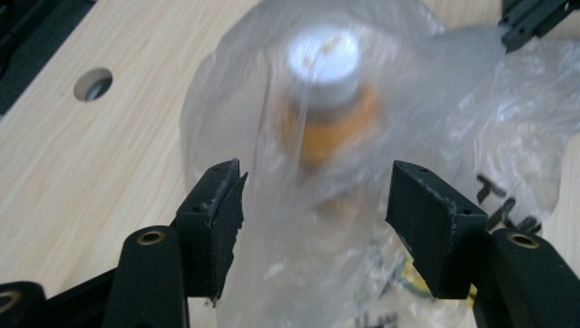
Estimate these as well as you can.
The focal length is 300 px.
Input: Ignore everything else; how wide is the white cap?
A) 3 cm
B) 1 cm
Output: A)
Input: What is the distance between the camera and the white cap?
A) 1 cm
B) 5 cm
C) 12 cm
D) 3 cm
Output: C)
